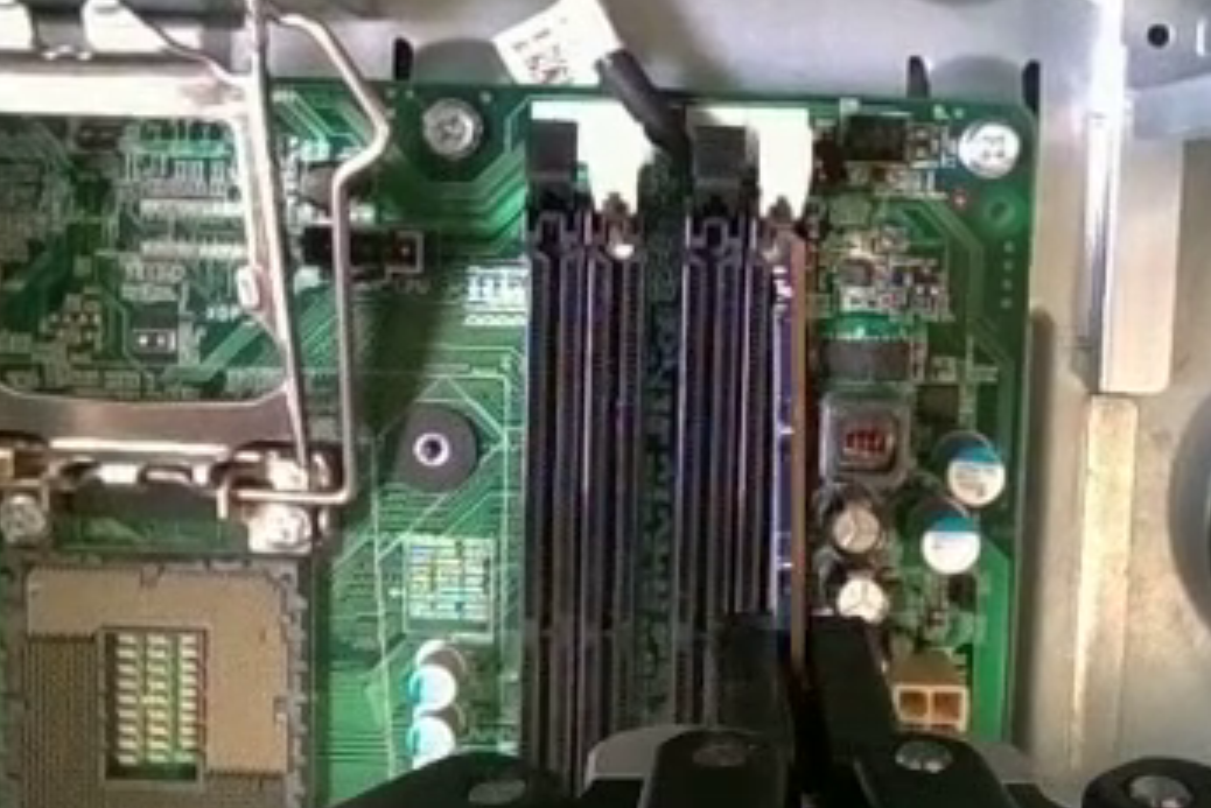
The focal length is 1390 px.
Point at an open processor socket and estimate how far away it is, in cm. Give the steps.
Pixel: (131, 687)
Opposite edges: (8, 704), (299, 704)
Size in the image = 299 - 8 = 291 px
Physical size: about 4.0 cm
Distance = focal length * physical size / size in the image = 1390 * 4.0 / 291 = 19.1 cm
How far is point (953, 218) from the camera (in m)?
0.188
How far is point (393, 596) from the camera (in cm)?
19.0
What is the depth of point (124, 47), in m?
0.158
